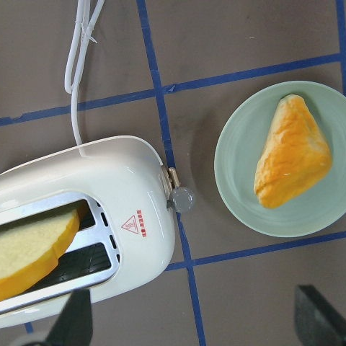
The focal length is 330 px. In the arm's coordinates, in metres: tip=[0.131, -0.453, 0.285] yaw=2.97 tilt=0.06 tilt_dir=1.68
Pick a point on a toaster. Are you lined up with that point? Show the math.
Toaster: pixel (127, 188)
Where the gripper would land: (176, 212)
Gap right in the image ~ -0.041 m
Gap up in the image ~ 0.028 m
Image right, in the arm's axes = (cos(yaw), sin(yaw)) = (cos(2.97), sin(2.97)) = (-0.985, 0.171)
Image up, in the arm's axes = (-sin(yaw), cos(yaw)) = (-0.171, -0.985)
Move = gap right * image right + gap up * image up = -0.041 * (-0.985, 0.171) + 0.028 * (-0.171, -0.985) = (0.036, -0.035) m
New position = tip + move = (0.131, -0.453) + (0.036, -0.035) = (0.167, -0.488) m
Distance to move = sqrt(0.036**2 + (-0.035)**2) = 0.050 m
Lined up (within 0.02 m)? 0.050 >= 0.02, so no
